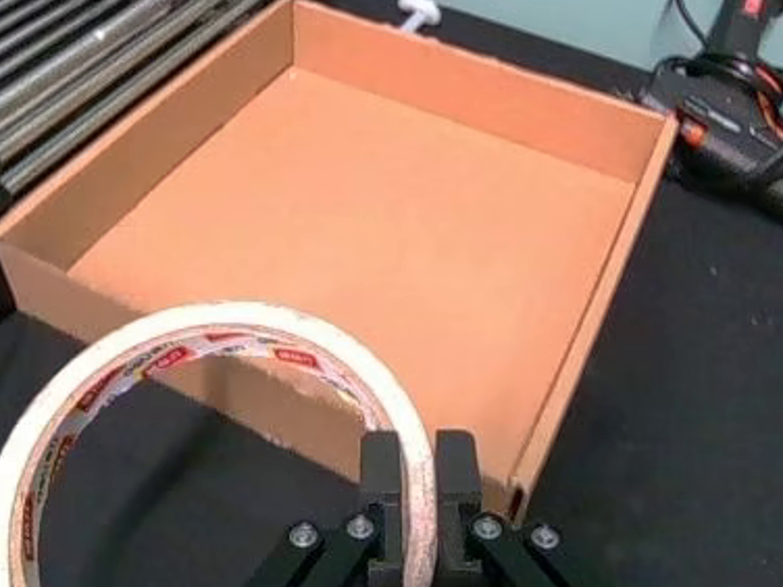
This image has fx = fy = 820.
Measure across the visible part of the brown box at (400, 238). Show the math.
True span ≈ 19.9 cm
Edges: (118, 123), (600, 321)
Span in the image = √((600 − 118)² + (321 − 123)²) = 521 px
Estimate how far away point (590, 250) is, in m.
0.34
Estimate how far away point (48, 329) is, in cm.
29.8
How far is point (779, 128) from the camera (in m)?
0.38
